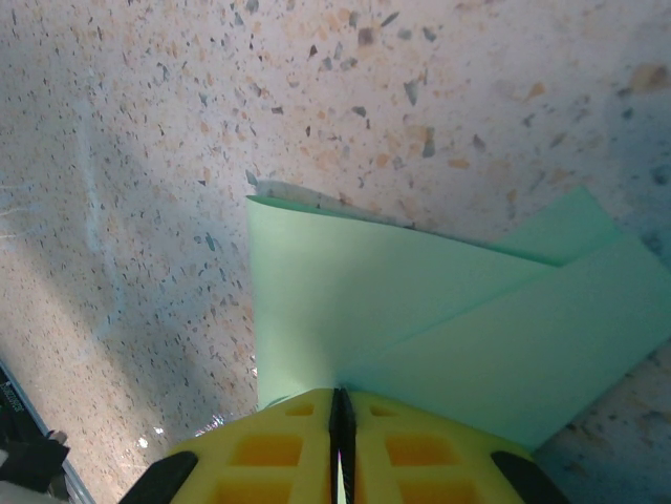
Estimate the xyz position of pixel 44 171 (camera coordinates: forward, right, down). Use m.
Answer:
(0.182, -0.131, -0.038)

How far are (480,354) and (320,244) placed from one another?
0.037 meters

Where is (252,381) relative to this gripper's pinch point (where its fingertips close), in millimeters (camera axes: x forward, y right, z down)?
(23, -25, 1)

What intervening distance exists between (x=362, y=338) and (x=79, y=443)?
28.1 centimetres

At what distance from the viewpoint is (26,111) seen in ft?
0.583

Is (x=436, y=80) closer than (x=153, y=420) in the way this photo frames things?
Yes

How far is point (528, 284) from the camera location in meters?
0.061

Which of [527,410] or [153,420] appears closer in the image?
[527,410]

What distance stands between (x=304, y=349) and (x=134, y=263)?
0.084 m

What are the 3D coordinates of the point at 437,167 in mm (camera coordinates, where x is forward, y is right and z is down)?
(66, 16, -14)

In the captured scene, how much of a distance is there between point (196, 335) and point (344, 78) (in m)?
0.093

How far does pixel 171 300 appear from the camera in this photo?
0.443ft

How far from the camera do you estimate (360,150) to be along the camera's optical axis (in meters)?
0.074

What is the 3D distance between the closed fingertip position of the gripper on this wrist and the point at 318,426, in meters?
0.024

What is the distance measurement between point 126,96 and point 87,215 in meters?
0.064

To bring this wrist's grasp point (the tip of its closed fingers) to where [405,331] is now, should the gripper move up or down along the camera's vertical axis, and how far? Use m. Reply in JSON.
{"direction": "up", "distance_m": 0.021}

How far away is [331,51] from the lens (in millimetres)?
72

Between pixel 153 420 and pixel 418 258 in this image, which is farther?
pixel 153 420

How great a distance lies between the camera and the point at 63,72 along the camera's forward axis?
144 millimetres

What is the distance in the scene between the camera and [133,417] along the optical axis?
0.189 m

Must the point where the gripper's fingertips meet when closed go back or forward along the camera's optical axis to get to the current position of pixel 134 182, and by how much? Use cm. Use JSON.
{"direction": "forward", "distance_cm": 3.8}

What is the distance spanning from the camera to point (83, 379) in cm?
22.6

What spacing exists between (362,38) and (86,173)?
5.14 inches

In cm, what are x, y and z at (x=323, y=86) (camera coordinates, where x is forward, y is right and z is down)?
(7.5, -0.3, -3.1)

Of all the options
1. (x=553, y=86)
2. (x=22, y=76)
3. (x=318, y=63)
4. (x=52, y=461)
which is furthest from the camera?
(x=22, y=76)

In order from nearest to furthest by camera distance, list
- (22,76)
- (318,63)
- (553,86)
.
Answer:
(553,86) < (318,63) < (22,76)

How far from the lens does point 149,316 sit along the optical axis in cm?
15.0
